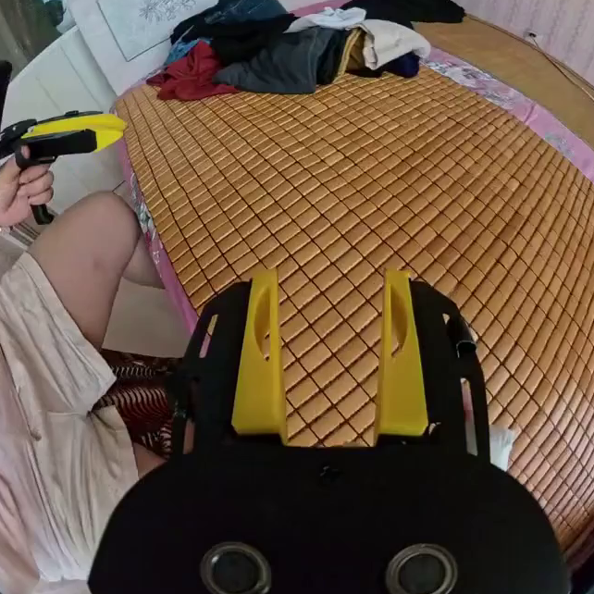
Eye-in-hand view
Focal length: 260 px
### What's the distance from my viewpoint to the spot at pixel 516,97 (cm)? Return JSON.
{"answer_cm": 46.6}

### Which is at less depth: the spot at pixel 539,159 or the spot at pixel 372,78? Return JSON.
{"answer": "spot at pixel 539,159"}

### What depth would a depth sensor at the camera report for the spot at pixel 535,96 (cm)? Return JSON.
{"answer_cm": 45.3}

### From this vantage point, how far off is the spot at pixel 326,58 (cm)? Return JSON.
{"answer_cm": 50.3}

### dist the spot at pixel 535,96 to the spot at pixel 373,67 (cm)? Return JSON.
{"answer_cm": 60.5}

